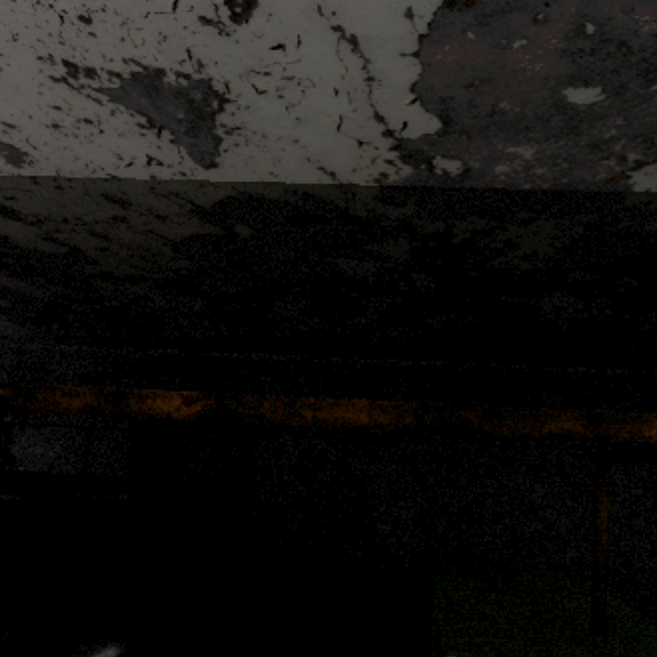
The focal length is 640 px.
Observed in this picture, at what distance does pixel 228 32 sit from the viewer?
14.2 feet

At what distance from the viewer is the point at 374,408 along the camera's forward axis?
2640 mm

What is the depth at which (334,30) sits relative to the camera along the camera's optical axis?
4.21 metres

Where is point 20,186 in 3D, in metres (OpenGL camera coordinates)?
(-3.02, 1.32, -6.91)

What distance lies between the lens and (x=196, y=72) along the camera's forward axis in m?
4.77

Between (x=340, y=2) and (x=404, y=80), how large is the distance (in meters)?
0.79

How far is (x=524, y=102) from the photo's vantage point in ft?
15.5

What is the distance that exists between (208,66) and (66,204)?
327cm

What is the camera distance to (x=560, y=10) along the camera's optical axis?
3.85 metres

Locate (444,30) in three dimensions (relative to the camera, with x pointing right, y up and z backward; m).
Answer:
(0.72, 1.72, -4.11)

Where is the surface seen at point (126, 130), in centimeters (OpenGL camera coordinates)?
(-159, 152, -563)

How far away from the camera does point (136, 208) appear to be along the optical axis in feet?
23.7

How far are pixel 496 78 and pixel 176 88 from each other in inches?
88.2

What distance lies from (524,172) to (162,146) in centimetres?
309

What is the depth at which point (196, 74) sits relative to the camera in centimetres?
479

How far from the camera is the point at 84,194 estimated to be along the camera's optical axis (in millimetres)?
6973
